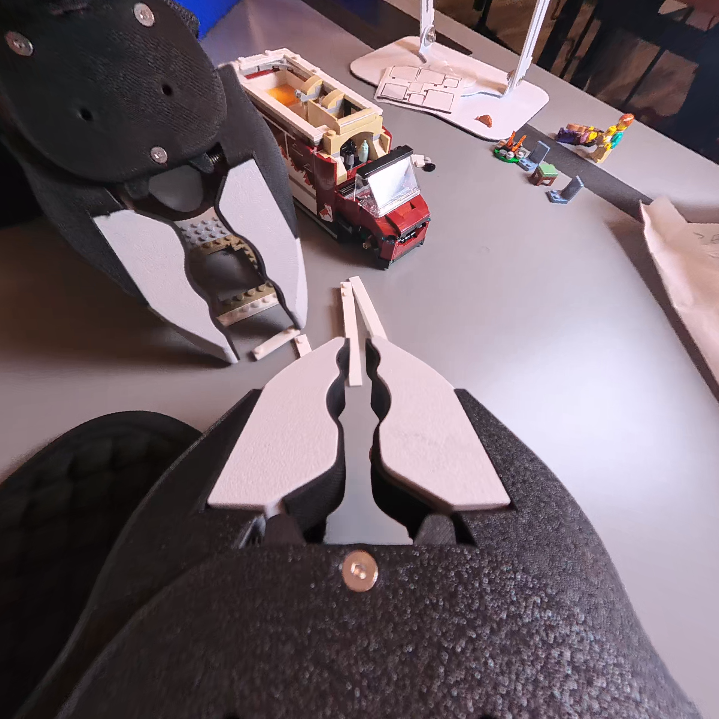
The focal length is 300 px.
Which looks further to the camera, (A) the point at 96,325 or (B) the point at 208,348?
(A) the point at 96,325

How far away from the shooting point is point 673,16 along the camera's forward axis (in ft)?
3.379

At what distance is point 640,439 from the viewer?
0.193 meters

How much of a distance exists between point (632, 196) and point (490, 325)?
0.831 ft

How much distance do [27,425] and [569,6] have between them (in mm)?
2245

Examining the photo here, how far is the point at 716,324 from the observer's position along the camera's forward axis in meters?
0.222

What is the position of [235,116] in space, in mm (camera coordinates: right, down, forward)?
(-55, -107, 133)

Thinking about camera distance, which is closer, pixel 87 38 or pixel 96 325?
pixel 87 38

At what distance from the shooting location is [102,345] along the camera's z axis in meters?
0.189

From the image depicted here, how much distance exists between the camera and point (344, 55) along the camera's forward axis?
40.0cm

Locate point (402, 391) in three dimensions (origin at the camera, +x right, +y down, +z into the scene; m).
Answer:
(0.013, 0.010, 0.095)

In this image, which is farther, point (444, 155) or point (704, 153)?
point (704, 153)

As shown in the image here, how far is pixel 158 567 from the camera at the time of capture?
54 mm

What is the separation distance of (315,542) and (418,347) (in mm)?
132

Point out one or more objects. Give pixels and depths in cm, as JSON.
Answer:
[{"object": "red truck", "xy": [342, 167], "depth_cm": 20.9}, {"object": "minifigure", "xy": [610, 136], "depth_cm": 31.7}, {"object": "grey table", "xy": [506, 350], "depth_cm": 21.5}]

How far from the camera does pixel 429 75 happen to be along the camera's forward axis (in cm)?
37.0

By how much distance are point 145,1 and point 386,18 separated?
1.830 ft

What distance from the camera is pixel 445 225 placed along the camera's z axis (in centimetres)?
26.8
